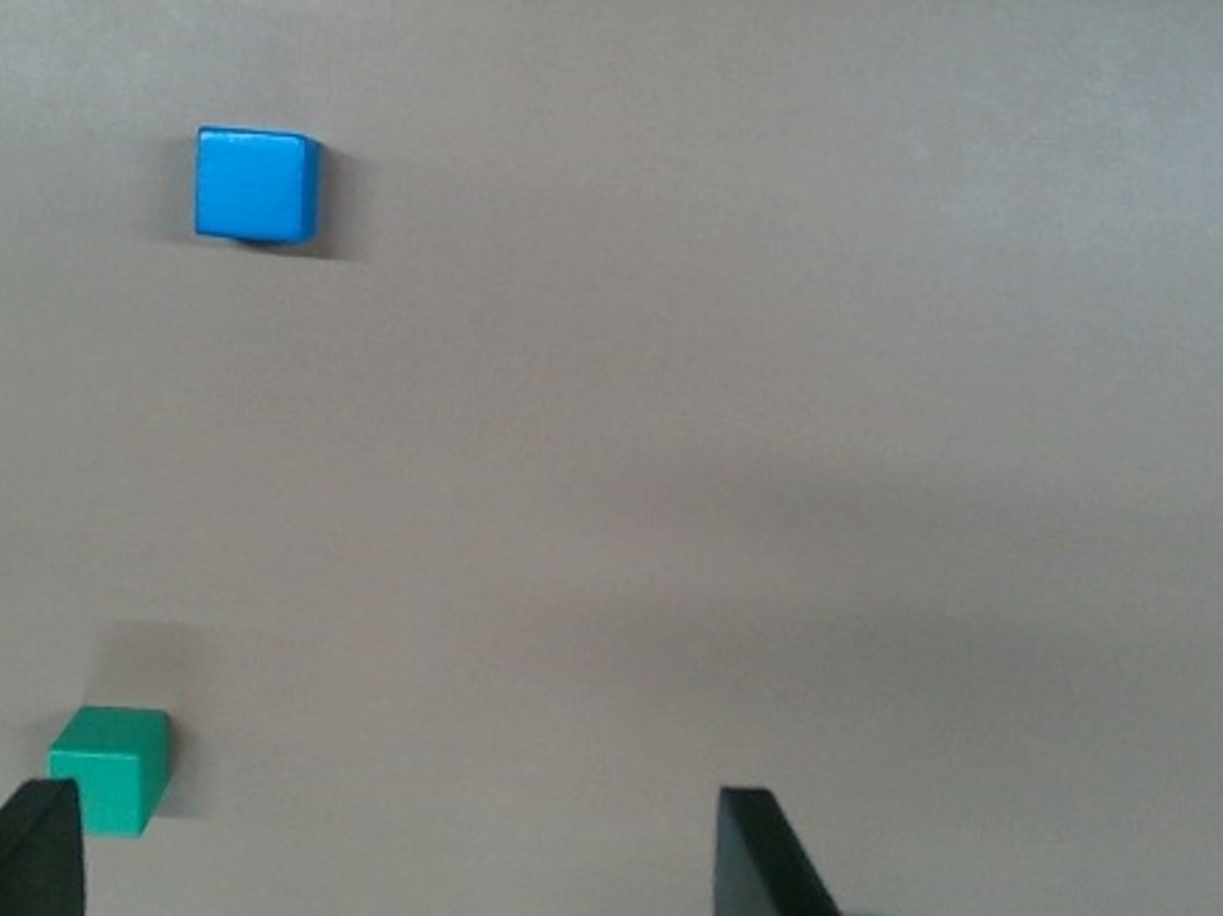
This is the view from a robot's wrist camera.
Question: I want a half-size crop that excludes the green cube at (113, 749). Which half do I discard, left or right?
Answer: Left

Question: Would the green cube at (113, 749) mostly fit inside a crop of the image's left half?
Answer: Yes

